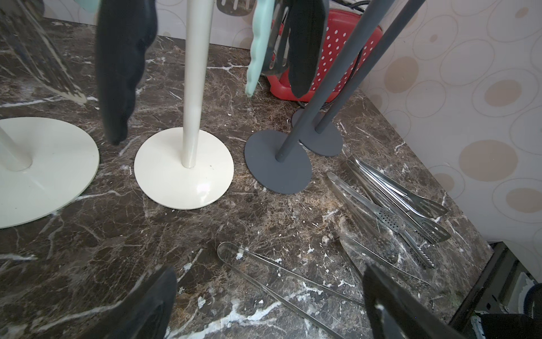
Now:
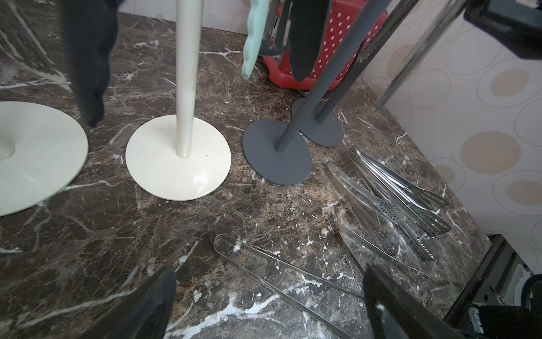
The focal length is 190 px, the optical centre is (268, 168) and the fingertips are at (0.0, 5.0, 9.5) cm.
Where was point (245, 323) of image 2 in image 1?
[247, 330]
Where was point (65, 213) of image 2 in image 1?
[77, 222]
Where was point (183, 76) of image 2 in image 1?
[191, 93]
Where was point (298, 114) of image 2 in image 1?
[298, 125]
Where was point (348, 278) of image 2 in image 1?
[348, 286]
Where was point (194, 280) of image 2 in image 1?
[199, 287]
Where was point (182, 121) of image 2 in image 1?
[188, 133]
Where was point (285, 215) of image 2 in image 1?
[286, 223]
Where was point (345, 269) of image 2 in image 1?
[346, 277]
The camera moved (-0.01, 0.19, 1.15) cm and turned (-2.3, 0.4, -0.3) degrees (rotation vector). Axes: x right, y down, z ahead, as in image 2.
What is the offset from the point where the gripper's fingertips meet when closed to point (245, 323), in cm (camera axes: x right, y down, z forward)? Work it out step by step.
Match in image 1: (247, 330)
Lens distortion: small
With the camera's turn undone = (247, 330) rotated by (2.3, -0.4, 0.3) degrees = (246, 317)
Parallax in y = 317 − 323 = -6 px, too small to triangulate
Depth ≈ 21.0 cm
Right of the camera ≈ -2.6 cm
Down from the camera ≈ 16.1 cm
Offset = (right, down, depth) − fingertips = (-2.6, 16.1, 21.0) − (0.0, 5.0, 9.5) = (-2.6, 11.1, 11.5) cm
Is that point where the fingertips would close? no
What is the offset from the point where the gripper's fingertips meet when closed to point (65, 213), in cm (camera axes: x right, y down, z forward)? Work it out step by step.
Match in image 1: (77, 222)
Lens distortion: small
With the camera's turn undone = (77, 222) rotated by (2.3, -0.4, 0.3) degrees = (76, 213)
Parallax in x = 76 − 65 = 11 px
Pixels from centre = 76 − 268 = -192 px
Depth = (focal length × move right − pixels from centre × move ahead) ÷ parallax = (190 × (-0.01) − (-192) × 1.15) ÷ 11 = (-1.9 − (-220.8)) ÷ 11 = 218.9 ÷ 11 = 19.9 cm
Right of the camera ≈ -21.4 cm
Down from the camera ≈ 4.4 cm
Offset = (right, down, depth) − fingertips = (-21.4, 4.4, 19.9) − (0.0, 5.0, 9.5) = (-21.4, -0.6, 10.4) cm
Is that point where the fingertips would close? no
